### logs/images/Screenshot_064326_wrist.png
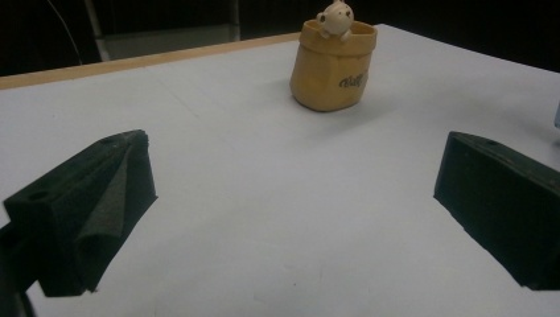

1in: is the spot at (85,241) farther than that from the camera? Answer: yes
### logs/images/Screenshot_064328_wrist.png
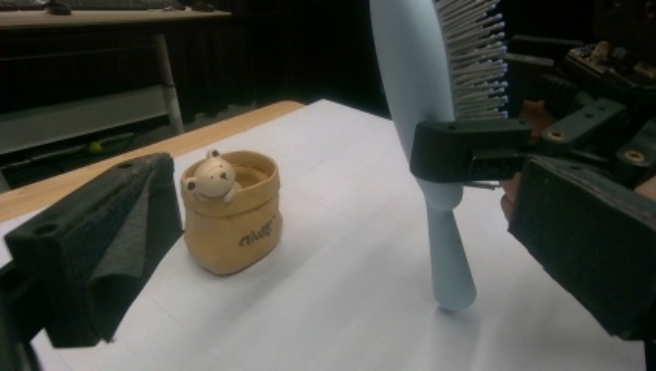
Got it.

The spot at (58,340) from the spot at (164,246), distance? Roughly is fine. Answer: The estimated distance from the spot at (164,246) to the spot at (58,340) is 1in.
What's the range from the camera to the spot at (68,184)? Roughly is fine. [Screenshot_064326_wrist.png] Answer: Looking through the camera, the spot at (68,184) is about 2in away.
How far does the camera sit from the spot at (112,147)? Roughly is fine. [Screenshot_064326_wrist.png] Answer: The photo places the spot at (112,147) at a depth of 3in.
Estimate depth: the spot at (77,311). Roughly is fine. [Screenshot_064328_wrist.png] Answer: The estimated depth of the spot at (77,311) from the camera is 2in.
